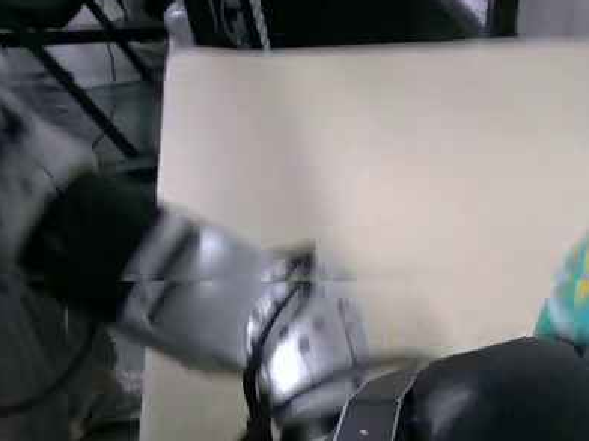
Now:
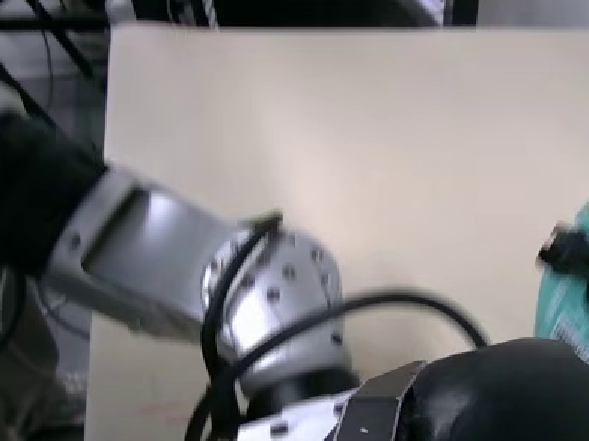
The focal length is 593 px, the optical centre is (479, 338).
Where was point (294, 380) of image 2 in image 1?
[319, 420]
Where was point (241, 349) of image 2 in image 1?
[276, 393]
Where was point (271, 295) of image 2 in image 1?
[303, 344]
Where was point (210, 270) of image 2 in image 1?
[251, 319]
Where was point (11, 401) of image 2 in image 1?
[80, 396]
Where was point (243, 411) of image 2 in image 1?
out of view
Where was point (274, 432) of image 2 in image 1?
out of view
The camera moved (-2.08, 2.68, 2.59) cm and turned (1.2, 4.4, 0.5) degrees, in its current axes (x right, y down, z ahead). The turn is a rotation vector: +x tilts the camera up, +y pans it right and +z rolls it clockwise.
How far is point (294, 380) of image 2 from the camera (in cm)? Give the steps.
Same point in image 1: (319, 420)
Lens distortion: small
With the camera's turn undone = (319, 420) rotated by (-1.2, -4.4, -0.5) degrees = (269, 436)
Shift in y = 436 - 380 = 56 px
Pixels from centre = 436 - 338 = 98 px
Depth = (focal length · move down - pixels from centre · move ahead) / shift = (593 · 2.68 - 98 · 2.59) / 56 = (1589.24 - 253.82) / 56 = 1335.42 / 56 = 23.8 cm
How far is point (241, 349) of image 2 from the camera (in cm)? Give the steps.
Same point in image 1: (276, 393)
Lens distortion: small
With the camera's turn undone = (276, 393) rotated by (-1.2, -4.4, -0.5) degrees = (224, 409)
Shift in y = 409 - 349 = 60 px
Pixels from centre = 409 - 338 = 71 px
Depth = (focal length · move down - pixels from centre · move ahead) / shift = (593 · 2.68 - 71 · 2.59) / 60 = (1589.24 - 183.89) / 60 = 1405.35 / 60 = 23.4 cm
